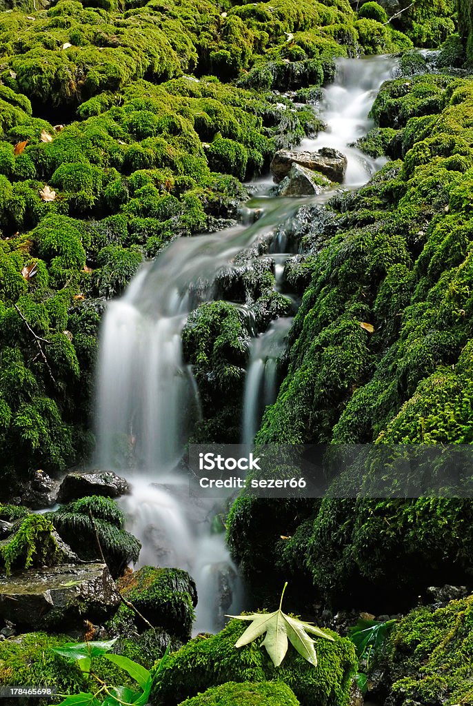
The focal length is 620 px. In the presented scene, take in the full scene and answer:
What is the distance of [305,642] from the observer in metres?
1.89

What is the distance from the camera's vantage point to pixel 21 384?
19.6 feet

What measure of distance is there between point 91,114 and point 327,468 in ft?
25.4

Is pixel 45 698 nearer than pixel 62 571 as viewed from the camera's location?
Yes

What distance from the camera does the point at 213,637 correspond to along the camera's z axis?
210 cm

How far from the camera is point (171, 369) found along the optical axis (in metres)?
6.23

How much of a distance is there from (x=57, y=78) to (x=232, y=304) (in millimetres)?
5590

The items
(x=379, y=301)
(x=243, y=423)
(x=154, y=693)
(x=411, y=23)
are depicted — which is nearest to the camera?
(x=154, y=693)

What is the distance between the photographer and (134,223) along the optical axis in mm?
8195

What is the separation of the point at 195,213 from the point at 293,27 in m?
8.36

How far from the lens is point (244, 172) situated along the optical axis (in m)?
10.2

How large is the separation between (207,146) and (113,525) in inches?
284

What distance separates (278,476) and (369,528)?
41.5 inches

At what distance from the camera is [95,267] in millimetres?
7527

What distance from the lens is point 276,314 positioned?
636 cm

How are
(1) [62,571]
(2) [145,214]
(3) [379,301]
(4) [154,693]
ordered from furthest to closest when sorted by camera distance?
(2) [145,214], (3) [379,301], (1) [62,571], (4) [154,693]

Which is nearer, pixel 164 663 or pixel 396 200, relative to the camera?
pixel 164 663

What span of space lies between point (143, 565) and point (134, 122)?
23.4ft

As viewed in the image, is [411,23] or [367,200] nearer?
[367,200]

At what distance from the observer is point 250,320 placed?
630cm

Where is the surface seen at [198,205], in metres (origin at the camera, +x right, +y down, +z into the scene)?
(-0.53, -2.06, 8.68)

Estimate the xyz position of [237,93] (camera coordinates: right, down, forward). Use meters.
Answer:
(0.02, -4.89, 11.74)

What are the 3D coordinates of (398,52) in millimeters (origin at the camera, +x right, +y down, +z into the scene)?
(3834, -7106, 14703)
